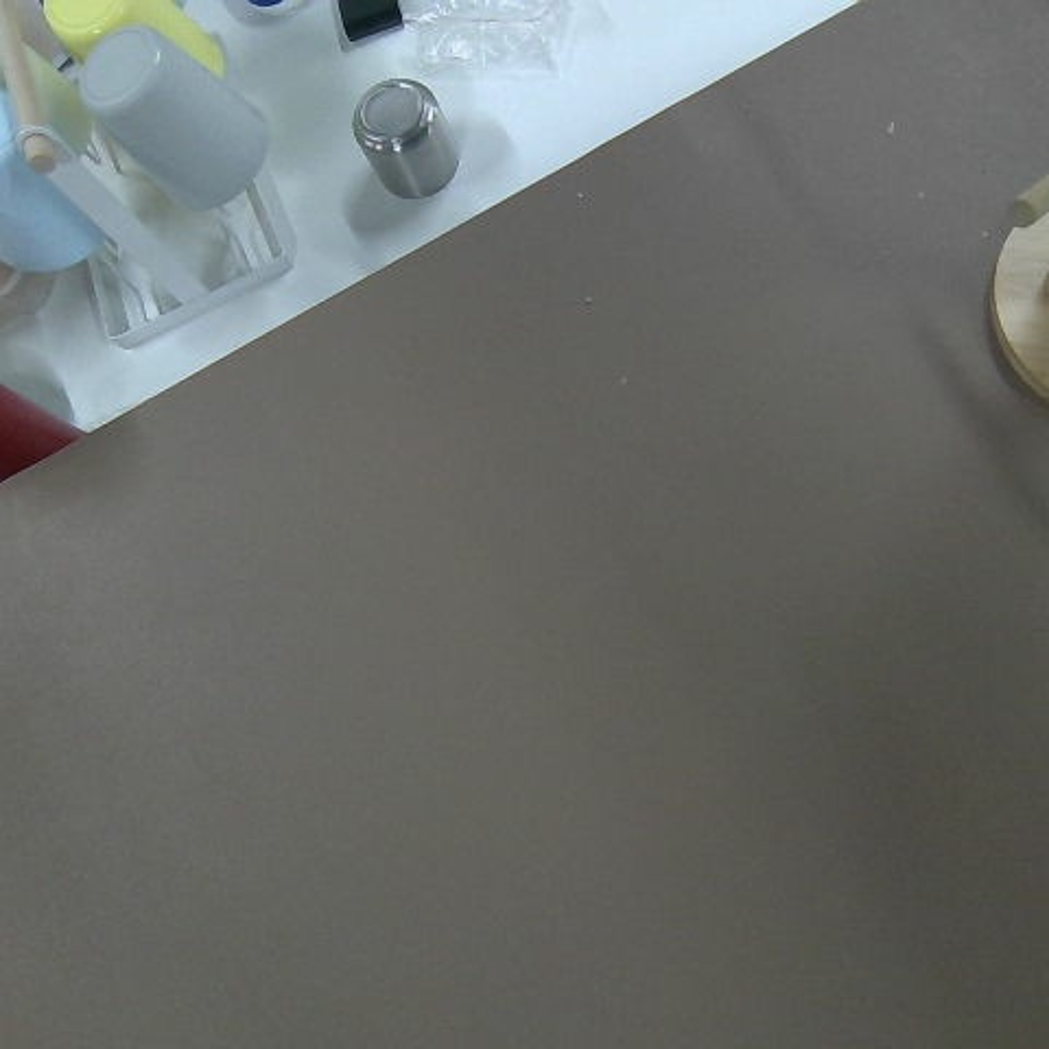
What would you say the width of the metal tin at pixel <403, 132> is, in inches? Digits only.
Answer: 2.1
